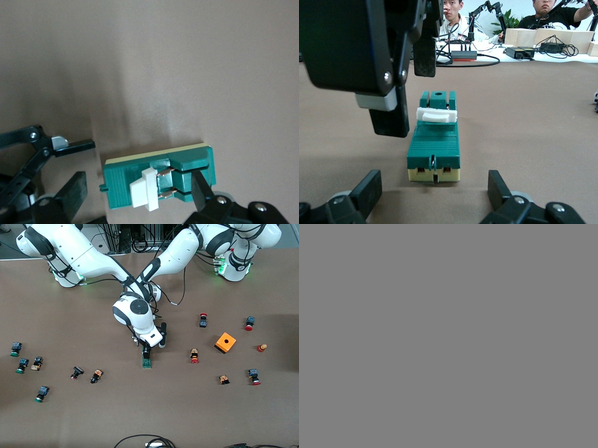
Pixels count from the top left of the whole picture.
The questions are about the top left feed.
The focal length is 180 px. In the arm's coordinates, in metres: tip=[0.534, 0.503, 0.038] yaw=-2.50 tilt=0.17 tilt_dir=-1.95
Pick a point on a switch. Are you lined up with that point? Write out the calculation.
Switch: at (122, 184)
Spot straight below the gripper: (138, 176)
Offset right in the image: about -0.015 m
Offset up in the image: about -0.013 m
Image right, in the arm's axes = (cos(yaw), sin(yaw)) = (cos(-2.50), sin(-2.50)) = (-0.801, -0.598)
Image up, in the arm's axes = (-sin(yaw), cos(yaw)) = (0.598, -0.801)
Move = offset right * image right + offset up * image up = -0.015 * (-0.801, -0.598) + (-0.013) * (0.598, -0.801) = (0.004, 0.019) m
Goal = tip + move = (0.534, 0.503) + (0.004, 0.019) = (0.538, 0.522) m
Distance to move = sqrt(0.004^2 + 0.019^2) = 0.019 m
Lined up (within 0.02 m)? 0.019 < 0.02, so yes
